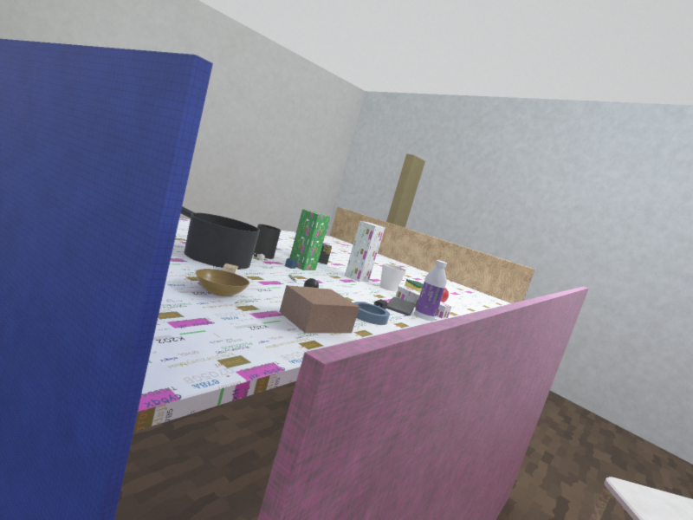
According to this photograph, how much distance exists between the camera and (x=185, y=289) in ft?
3.049

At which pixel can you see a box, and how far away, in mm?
(319, 310), 872 mm

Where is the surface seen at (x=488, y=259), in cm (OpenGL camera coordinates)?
(69.4, 0.2, -207.9)

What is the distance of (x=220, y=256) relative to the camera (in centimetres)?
117.8

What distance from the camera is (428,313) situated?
1.249 m

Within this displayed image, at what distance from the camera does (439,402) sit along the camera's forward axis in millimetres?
562

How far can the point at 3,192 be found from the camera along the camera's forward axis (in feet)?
2.195

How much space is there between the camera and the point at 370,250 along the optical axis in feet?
4.958

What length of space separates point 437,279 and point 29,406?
3.178ft

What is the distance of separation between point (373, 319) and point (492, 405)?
0.333 meters

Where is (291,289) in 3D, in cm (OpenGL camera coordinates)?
(-12.0, -6.5, -92.4)

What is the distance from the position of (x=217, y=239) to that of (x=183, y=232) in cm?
41.0

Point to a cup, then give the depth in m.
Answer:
(391,276), 1.502 m

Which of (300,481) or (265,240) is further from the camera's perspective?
(265,240)

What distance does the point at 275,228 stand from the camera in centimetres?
152.2

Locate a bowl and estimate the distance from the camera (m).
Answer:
(221, 279), 1.014 m

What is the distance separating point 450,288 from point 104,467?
1.673m

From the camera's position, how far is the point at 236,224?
135.2cm

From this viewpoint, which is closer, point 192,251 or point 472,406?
point 472,406
